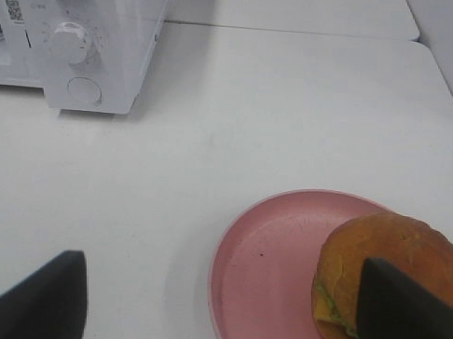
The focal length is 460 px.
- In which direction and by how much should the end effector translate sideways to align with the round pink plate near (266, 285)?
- right: 0.04 metres
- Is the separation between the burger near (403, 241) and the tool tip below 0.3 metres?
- yes
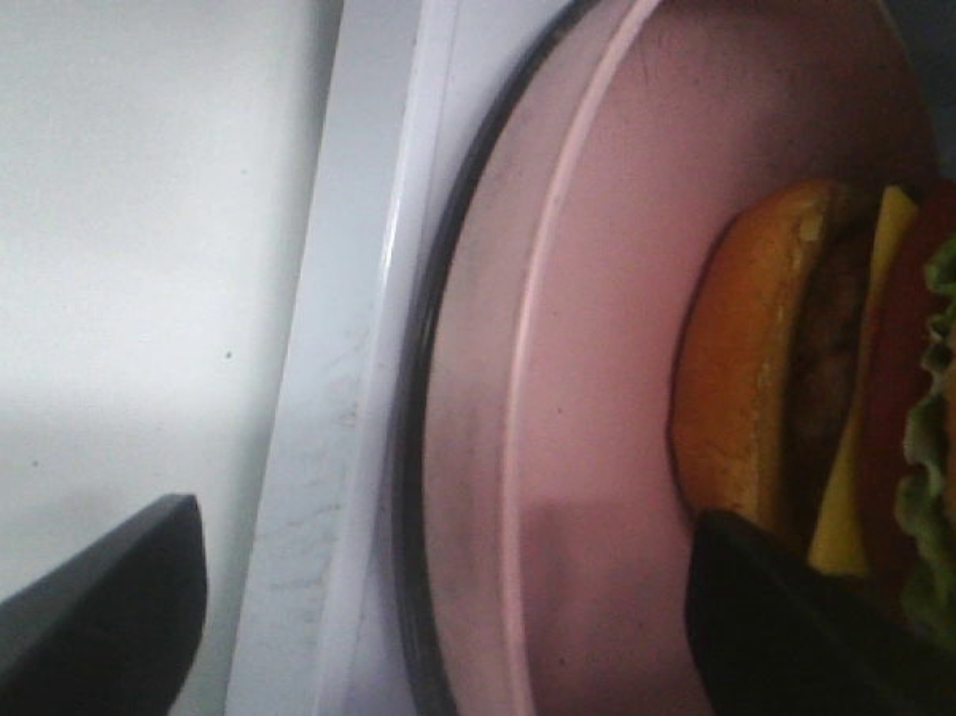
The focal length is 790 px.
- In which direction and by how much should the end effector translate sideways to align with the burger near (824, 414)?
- right: 0.07 metres
